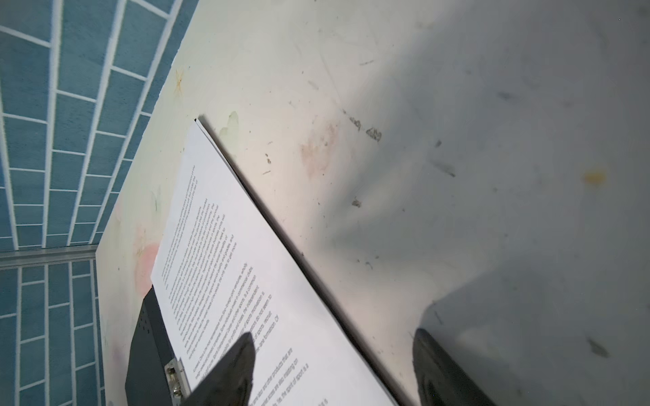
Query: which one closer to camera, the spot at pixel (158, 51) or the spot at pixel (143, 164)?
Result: spot at pixel (158, 51)
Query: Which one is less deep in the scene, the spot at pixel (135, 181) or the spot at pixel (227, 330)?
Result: spot at pixel (227, 330)
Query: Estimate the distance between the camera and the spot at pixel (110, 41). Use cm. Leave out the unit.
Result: 25.8
